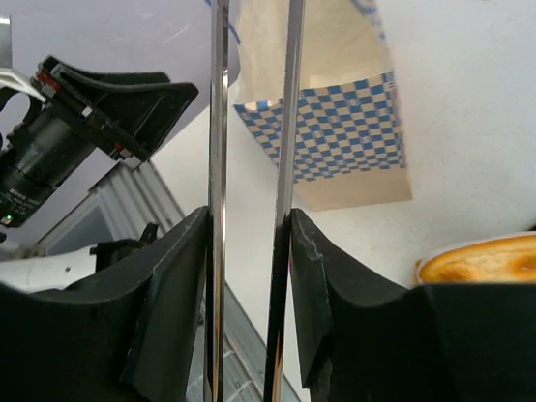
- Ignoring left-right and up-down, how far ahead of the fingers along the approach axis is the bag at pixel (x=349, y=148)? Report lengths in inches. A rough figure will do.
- That'd be 8 in.
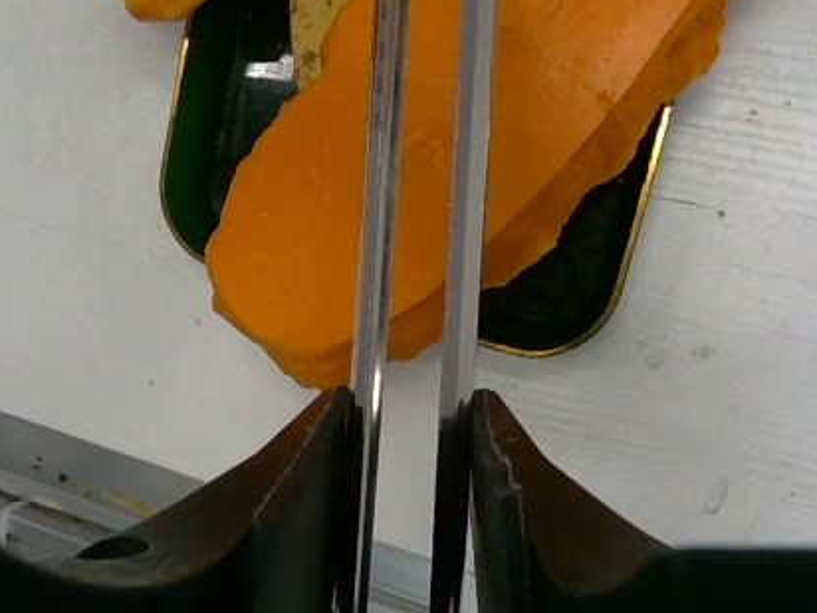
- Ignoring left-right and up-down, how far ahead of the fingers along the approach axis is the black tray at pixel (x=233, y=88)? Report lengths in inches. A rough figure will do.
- That'd be 7 in.
